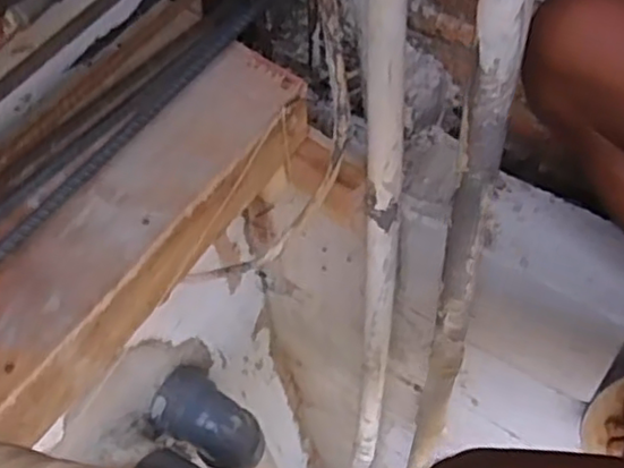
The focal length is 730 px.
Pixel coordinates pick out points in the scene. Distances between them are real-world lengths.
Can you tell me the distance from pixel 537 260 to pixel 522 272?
0.062 ft

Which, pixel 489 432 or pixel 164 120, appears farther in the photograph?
pixel 489 432

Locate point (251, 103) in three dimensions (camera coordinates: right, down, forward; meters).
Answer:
(-0.052, -0.116, 0.665)

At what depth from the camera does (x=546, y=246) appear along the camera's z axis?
68.9 centimetres

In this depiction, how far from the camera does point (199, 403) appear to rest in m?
1.023

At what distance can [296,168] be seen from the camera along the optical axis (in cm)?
71.4

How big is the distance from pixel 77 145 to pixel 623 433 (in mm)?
621

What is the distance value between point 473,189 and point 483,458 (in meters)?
0.201

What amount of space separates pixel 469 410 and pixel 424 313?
9.19 inches

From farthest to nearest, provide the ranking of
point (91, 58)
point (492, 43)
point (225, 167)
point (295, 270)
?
point (295, 270) > point (91, 58) > point (225, 167) > point (492, 43)

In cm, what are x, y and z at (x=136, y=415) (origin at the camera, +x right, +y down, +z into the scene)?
(-23.9, 25.0, 101.8)

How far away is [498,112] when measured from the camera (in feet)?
1.240

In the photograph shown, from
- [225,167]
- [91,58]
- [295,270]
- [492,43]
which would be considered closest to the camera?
[492,43]

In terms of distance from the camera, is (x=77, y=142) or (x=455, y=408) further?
(x=455, y=408)

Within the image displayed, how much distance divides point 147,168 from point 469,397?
0.577 metres

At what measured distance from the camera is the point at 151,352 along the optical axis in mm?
991

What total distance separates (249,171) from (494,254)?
245 millimetres

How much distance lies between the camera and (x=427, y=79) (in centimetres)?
81.8

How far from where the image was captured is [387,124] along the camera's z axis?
24.58 inches

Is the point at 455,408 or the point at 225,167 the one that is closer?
the point at 225,167

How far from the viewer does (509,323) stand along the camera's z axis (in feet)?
2.514

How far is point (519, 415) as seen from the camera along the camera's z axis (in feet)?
3.084

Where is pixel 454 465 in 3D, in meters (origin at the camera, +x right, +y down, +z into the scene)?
(0.103, 0.167, 0.513)
